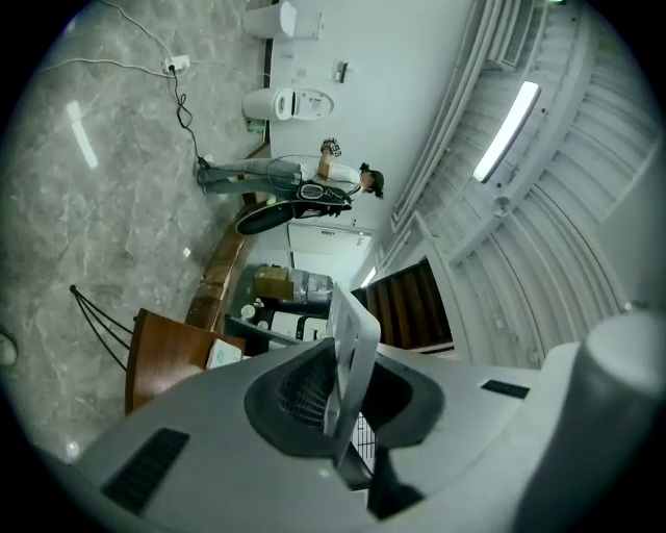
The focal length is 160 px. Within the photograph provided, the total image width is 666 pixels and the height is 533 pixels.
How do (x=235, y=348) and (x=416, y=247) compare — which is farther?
(x=416, y=247)

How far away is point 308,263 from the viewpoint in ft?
16.013

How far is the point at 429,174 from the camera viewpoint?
2.140m

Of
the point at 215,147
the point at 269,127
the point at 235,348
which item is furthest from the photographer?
the point at 269,127

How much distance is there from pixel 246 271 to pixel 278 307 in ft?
2.896

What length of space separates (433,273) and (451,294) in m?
0.450

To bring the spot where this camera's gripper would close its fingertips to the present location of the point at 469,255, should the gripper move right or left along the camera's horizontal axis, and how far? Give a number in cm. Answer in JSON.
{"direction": "right", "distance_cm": 176.9}

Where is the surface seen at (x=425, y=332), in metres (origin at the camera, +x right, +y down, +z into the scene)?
(1.298, 0.990, 2.016)

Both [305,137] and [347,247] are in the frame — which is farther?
[347,247]

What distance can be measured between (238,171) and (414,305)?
2.789 meters

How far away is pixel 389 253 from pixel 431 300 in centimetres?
161.0

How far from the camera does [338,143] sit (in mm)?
2179

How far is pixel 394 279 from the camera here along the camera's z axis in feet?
9.121

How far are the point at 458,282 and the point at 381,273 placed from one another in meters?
2.151

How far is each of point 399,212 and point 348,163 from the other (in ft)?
4.677

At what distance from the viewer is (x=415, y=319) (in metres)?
2.219

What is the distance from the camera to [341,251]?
4416 millimetres

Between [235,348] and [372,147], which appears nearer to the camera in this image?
[235,348]

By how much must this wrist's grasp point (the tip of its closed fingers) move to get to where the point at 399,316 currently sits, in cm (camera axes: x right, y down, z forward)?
(100.6, 78.8, 226.0)

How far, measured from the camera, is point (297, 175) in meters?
1.046

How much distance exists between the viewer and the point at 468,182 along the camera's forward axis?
1522mm

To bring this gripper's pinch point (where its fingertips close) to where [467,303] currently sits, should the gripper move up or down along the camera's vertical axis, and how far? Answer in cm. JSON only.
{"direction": "down", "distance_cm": 41.8}

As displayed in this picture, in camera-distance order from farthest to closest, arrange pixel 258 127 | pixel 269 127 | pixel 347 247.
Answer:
pixel 347 247
pixel 269 127
pixel 258 127

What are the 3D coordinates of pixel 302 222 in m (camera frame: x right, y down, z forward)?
(-0.793, -1.002, 3.561)

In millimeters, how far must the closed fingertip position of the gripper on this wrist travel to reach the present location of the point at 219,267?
1630

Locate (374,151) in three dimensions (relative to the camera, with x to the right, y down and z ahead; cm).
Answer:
(64.0, -192.3, 228.3)

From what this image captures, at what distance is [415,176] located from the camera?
2.468 m
